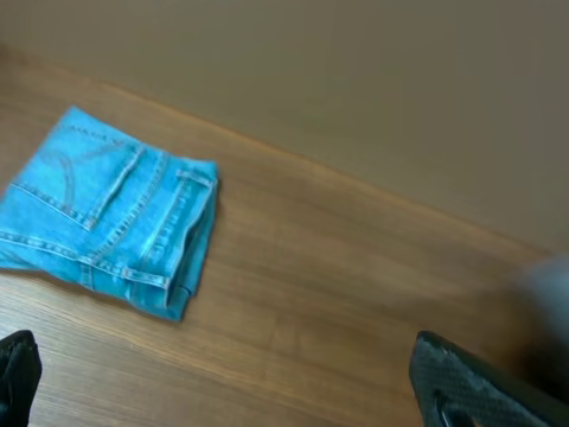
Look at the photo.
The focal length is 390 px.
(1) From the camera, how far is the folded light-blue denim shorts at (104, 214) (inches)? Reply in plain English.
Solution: Relative to the camera, the folded light-blue denim shorts at (104, 214) sits at a depth of 17.8 in.
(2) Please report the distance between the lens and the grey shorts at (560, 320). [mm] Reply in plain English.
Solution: The grey shorts at (560, 320) appears at a camera distance of 592 mm.
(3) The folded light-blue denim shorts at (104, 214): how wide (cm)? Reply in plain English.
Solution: The folded light-blue denim shorts at (104, 214) has a width of 24.5 cm.
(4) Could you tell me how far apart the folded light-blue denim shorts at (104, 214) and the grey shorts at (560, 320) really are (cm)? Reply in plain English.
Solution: The real-world distance between the folded light-blue denim shorts at (104, 214) and the grey shorts at (560, 320) is approximately 69.6 cm.
